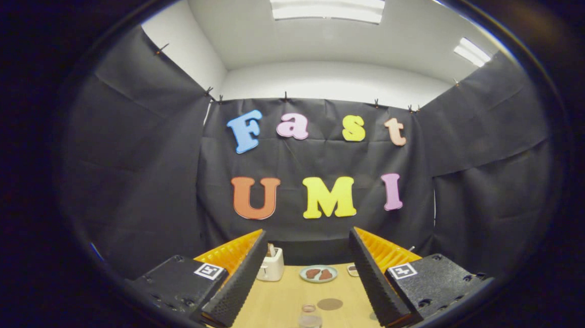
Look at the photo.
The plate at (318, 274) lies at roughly 66.9cm from the camera.
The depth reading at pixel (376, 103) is 135.4cm.
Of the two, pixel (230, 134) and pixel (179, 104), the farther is pixel (230, 134).
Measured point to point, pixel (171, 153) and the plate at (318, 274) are 114.0cm apart.
